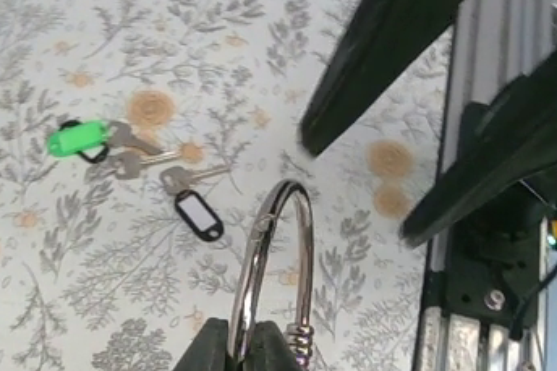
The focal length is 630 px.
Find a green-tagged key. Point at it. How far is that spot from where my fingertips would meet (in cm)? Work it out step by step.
Where the fingertips would meet: pixel (232, 333), depth ≈ 14.9 cm
Green-tagged key: pixel (85, 136), depth ≈ 49.9 cm
Forward = object depth - fingertip depth = 49.9 - 14.9 = 35.0 cm
Right of the fingertips ≈ -12.6 cm
Down from the fingertips ≈ -11.2 cm
Total distance = √(forward² + right² + down²) = √(35.0² + (-12.6)² + (-11.2)²) = 38.8 cm
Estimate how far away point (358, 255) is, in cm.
47.9
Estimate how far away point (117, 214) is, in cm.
47.7
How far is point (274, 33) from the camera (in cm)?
57.5
